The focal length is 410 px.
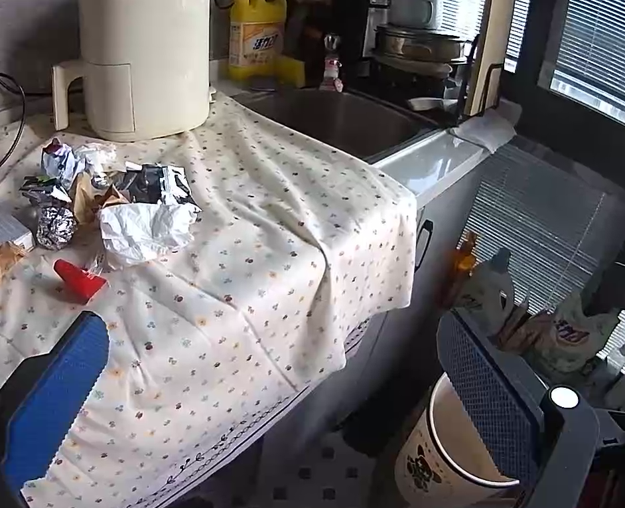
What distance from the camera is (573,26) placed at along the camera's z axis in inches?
26.56

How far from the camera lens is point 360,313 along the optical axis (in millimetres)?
565

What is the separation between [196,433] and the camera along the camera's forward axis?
38.9 centimetres

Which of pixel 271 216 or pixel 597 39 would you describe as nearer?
pixel 271 216

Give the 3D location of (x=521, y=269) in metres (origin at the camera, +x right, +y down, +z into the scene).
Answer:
(0.596, 0.059, 1.056)

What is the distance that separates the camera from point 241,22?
2.506ft

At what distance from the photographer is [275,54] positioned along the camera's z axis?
86.9 centimetres

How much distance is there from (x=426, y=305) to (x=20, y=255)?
97.6 centimetres

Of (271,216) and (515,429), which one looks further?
(271,216)

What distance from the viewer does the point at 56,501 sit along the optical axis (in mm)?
262

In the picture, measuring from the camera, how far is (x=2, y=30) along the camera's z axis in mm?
463

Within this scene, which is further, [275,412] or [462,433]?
[462,433]

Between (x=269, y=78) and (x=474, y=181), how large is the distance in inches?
20.50

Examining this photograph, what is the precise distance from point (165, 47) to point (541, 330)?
1.102 m

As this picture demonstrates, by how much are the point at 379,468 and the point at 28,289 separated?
1101 mm

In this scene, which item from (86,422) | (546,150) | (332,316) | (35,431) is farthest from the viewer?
(546,150)

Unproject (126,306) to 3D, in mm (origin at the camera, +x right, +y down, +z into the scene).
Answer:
(-164, 51, 337)

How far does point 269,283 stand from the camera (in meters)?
0.391

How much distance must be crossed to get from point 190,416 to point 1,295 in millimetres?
221

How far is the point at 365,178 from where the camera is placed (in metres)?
0.558

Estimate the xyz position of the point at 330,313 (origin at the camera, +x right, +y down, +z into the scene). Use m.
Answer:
(0.020, 0.067, 0.458)

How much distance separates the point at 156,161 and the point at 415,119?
1.753 feet

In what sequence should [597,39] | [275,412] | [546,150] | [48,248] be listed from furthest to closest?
[546,150] → [597,39] → [275,412] → [48,248]
